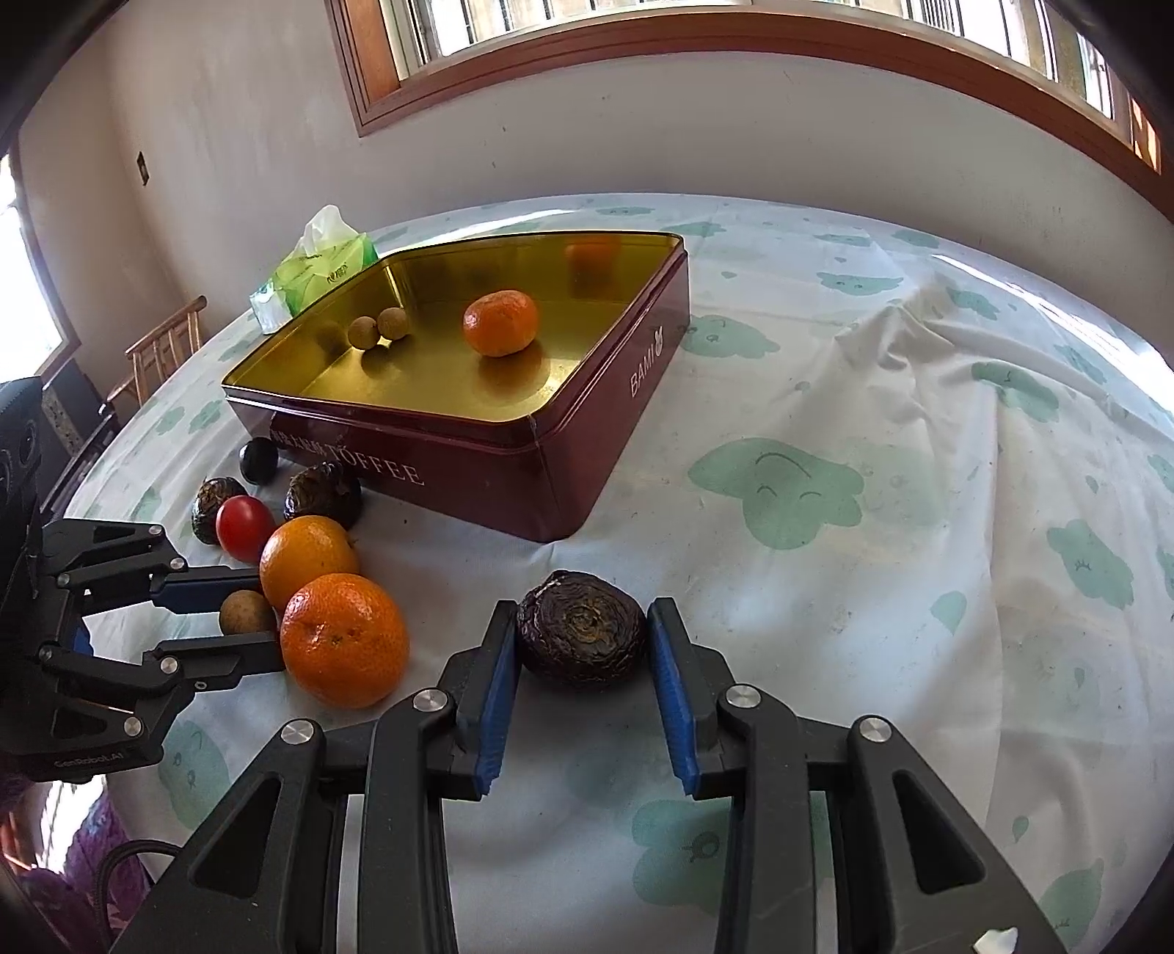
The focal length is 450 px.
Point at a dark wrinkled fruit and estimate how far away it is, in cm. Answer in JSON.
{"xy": [580, 629], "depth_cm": 10.7}
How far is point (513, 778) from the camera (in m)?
0.104
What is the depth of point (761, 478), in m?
0.157
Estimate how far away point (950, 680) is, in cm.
8.1
